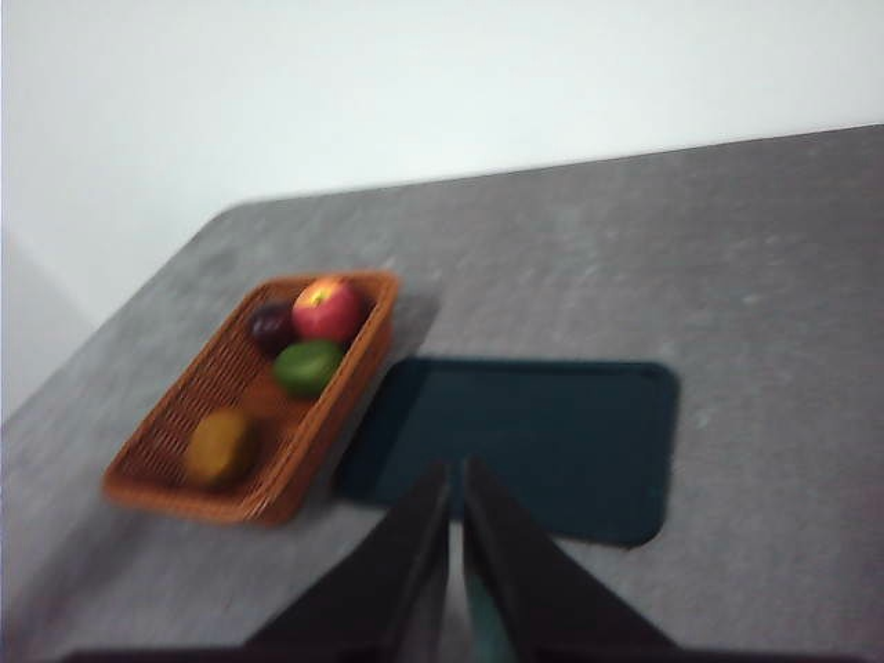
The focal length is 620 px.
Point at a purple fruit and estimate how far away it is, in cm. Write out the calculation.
Pixel: (271, 330)
Opposite edges: (250, 332), (291, 326)
Apparent size = sqrt((291 - 250)^2 + (332 - 326)^2) = 41 px
True size: about 4.3 cm
Depth = focal length * true size / apparent size = 620 * 4.3 / 41 = 65.0 cm
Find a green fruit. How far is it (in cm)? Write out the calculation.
Pixel: (305, 366)
Opposite edges: (289, 392), (320, 340)
Apparent size = sqrt((320 - 289)^2 + (392 - 340)^2) = 61 px
True size: about 5.6 cm
Depth = focal length * true size / apparent size = 620 * 5.6 / 61 = 56.9 cm
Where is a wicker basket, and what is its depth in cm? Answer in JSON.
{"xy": [228, 373], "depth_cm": 63.7}
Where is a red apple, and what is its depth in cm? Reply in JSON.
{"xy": [329, 307], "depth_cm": 59.6}
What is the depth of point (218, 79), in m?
0.893
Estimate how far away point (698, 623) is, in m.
0.363
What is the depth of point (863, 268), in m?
0.517
